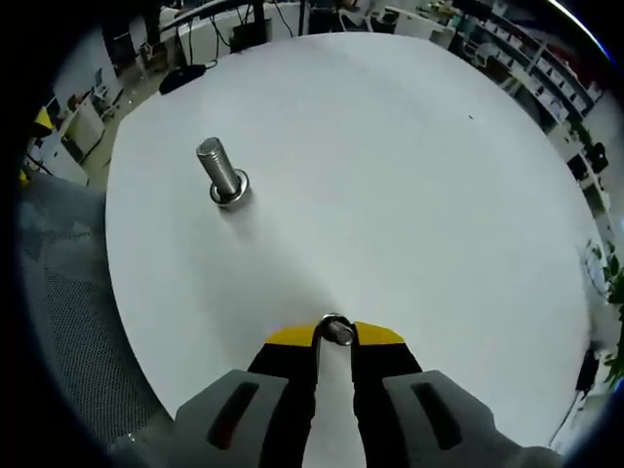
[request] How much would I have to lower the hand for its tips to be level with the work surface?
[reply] 1.8cm
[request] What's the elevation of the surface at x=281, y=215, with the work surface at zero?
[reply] 0.0cm
